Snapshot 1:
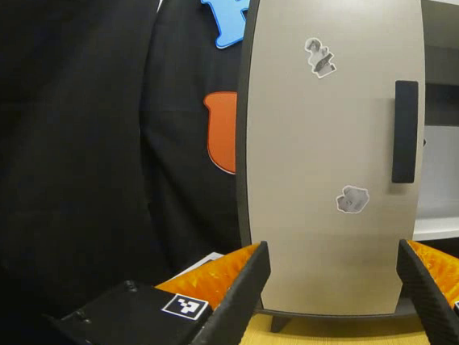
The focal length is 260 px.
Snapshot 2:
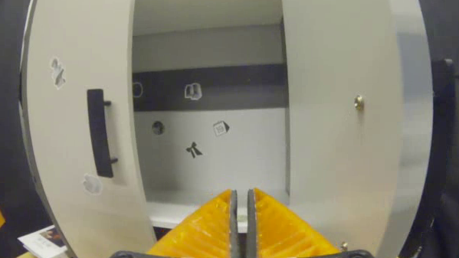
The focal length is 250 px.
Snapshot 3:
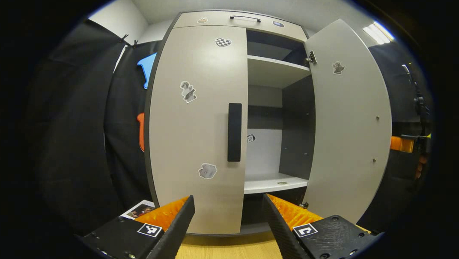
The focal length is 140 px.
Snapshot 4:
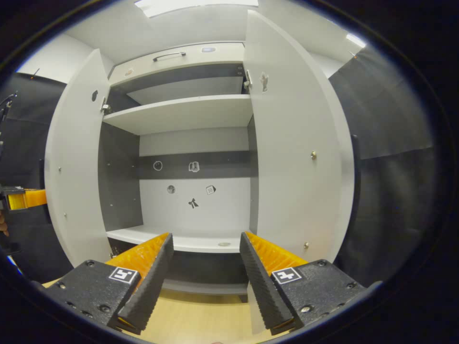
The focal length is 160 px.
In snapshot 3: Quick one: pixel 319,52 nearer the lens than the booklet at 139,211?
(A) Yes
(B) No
(A)

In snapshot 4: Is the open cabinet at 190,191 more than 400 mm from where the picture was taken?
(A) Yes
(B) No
(A)

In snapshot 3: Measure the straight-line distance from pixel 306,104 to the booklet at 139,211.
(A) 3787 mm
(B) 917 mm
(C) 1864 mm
(B)

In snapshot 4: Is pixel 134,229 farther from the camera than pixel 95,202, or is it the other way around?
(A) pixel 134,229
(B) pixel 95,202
(A)

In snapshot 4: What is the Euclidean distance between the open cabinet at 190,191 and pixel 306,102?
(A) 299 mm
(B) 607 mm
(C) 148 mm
(B)

